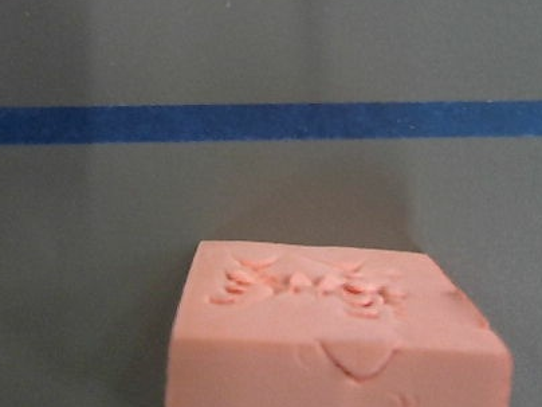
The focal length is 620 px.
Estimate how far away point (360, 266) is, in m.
0.156
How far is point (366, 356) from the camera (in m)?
0.111
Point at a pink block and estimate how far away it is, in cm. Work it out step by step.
Pixel: (298, 339)
Endpoints: (172, 337), (497, 337)
Size in the image = 497 - 172 = 325 px
True size ~ 6.1 cm
Depth = focal length * true size / size in the image = 620 * 6.1 / 325 = 11.6 cm
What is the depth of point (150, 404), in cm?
16.9
